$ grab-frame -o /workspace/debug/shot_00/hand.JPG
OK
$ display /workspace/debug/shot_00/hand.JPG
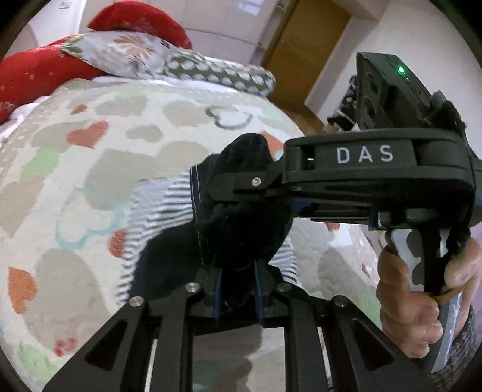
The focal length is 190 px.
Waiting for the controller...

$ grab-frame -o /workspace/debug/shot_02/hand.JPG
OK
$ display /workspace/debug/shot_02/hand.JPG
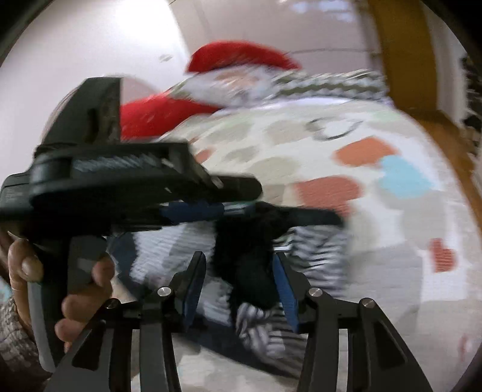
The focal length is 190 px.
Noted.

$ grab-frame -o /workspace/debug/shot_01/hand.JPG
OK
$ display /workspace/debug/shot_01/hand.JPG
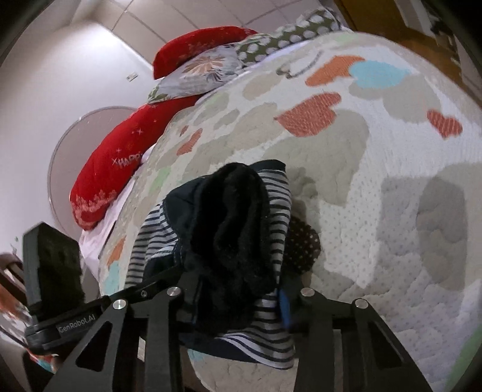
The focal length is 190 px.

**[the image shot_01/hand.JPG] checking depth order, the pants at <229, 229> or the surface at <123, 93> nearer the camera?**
pants at <229, 229>

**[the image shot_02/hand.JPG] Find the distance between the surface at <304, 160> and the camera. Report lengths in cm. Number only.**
27

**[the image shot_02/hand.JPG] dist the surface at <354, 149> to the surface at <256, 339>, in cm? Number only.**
29

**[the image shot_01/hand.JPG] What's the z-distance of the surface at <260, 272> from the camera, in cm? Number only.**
9

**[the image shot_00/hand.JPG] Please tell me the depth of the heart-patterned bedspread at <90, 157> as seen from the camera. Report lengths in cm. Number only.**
21

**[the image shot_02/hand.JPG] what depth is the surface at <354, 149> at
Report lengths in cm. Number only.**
24

